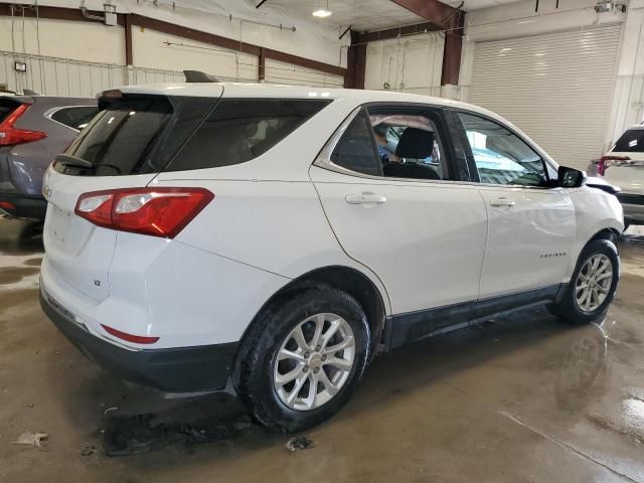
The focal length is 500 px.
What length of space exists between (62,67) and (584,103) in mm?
10659

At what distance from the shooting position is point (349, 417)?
2.51 m

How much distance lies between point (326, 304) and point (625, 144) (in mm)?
6643

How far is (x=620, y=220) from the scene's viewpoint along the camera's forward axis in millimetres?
3918

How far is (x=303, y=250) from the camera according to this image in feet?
6.86

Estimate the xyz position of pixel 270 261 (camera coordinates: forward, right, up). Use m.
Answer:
(2.01, -0.21, -0.08)

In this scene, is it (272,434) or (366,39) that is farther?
(366,39)

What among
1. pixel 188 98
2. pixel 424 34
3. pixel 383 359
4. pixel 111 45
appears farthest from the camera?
pixel 424 34

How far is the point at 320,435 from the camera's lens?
2.35 m

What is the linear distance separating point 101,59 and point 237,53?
125 inches

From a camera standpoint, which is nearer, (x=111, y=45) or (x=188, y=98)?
(x=188, y=98)

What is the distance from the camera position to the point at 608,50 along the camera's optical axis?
1006cm

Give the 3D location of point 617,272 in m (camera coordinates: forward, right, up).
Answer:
(4.01, 2.38, -0.25)

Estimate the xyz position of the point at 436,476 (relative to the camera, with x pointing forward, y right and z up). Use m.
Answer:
(2.11, 0.48, -0.99)

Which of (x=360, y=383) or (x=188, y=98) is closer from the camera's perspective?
(x=188, y=98)

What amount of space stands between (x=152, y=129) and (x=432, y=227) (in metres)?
1.43

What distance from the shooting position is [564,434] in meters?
2.46

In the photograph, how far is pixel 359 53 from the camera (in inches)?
569

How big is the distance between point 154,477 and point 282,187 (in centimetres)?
129

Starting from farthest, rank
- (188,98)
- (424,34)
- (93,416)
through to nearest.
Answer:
(424,34), (93,416), (188,98)

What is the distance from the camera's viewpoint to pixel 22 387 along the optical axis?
8.76 feet

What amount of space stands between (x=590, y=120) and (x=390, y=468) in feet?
34.5

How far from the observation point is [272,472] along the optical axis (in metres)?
2.08
